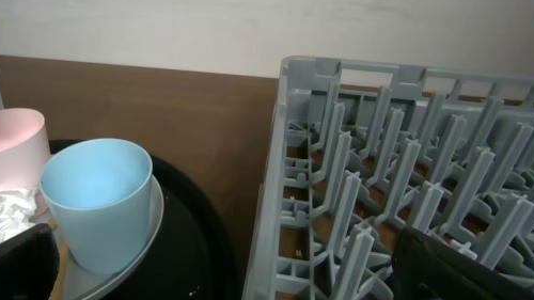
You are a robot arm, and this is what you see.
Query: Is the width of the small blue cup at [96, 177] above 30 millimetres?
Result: yes
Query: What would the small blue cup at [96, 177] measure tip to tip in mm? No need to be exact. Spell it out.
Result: ninety-seven millimetres
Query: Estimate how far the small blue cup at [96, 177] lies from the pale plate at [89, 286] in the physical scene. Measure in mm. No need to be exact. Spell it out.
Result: eighty millimetres
